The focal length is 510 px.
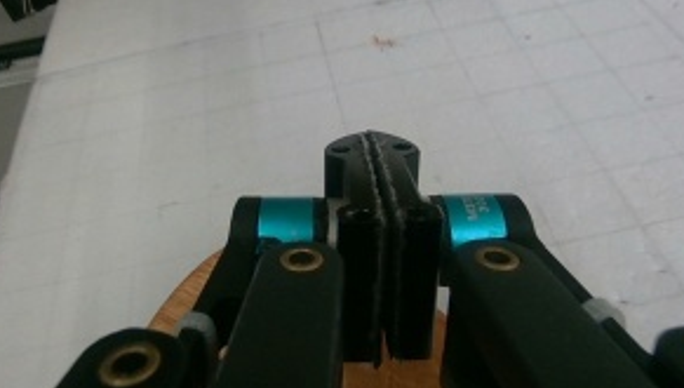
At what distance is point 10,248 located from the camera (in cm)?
15.7

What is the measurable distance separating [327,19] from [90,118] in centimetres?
10.3

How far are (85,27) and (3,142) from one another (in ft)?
3.702

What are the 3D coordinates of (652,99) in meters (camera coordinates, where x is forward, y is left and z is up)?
(0.169, -0.101, 0.031)

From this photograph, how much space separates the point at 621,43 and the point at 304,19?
0.121 meters

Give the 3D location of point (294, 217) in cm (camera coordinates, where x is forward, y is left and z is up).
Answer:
(7.5, 0.7, -0.3)

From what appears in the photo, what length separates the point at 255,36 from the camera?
0.684 ft

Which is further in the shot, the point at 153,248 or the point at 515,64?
the point at 515,64

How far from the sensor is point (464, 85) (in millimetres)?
180

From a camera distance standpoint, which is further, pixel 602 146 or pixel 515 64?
pixel 515 64

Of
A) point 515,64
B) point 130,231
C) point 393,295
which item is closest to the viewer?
point 393,295

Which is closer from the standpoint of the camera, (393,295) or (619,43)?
(393,295)

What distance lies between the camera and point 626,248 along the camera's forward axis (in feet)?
0.459

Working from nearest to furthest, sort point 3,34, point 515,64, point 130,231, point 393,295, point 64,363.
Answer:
point 393,295
point 64,363
point 130,231
point 515,64
point 3,34

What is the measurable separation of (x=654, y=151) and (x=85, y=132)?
192 mm

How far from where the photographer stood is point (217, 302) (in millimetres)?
64

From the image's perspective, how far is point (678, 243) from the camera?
0.458 feet

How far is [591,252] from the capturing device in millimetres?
140

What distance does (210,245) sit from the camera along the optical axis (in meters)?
0.152

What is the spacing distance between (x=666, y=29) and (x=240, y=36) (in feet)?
0.533

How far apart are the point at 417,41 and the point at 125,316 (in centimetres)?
14.1

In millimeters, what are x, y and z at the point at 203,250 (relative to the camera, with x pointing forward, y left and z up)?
(151, 41, -17)

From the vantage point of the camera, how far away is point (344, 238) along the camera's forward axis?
6.9 centimetres
